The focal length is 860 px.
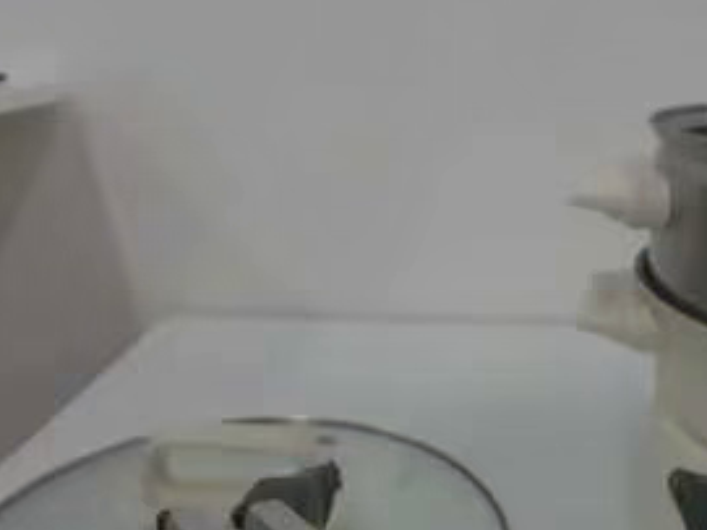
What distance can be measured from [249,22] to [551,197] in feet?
0.985

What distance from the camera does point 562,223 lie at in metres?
0.741

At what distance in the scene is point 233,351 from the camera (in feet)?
2.417

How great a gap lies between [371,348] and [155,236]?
0.236 meters

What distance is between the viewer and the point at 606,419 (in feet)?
1.927

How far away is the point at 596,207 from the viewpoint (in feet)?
1.238

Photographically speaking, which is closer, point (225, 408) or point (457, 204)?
point (225, 408)

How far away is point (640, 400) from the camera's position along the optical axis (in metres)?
0.607

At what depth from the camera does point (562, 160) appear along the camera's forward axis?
72.9 centimetres

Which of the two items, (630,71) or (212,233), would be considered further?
(212,233)

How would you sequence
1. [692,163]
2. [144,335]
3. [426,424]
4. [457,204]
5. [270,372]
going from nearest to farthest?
[692,163] → [426,424] → [270,372] → [457,204] → [144,335]

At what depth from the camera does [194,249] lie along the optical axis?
0.814 m

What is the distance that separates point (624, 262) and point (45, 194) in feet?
1.734

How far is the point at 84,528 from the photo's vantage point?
1.664ft

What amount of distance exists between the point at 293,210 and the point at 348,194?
5.2 cm

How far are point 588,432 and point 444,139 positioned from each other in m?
0.294

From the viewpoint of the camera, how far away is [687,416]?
1.181ft

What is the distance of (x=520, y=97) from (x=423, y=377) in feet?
0.827

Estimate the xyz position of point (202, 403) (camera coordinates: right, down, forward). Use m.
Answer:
(-0.108, 0.101, 0.651)

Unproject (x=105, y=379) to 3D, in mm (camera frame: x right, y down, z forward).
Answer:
(-190, 90, 705)

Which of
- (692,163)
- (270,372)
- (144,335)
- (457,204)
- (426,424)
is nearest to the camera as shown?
(692,163)

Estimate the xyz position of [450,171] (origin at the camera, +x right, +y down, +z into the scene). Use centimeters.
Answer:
(8.7, -8.2, 75.1)
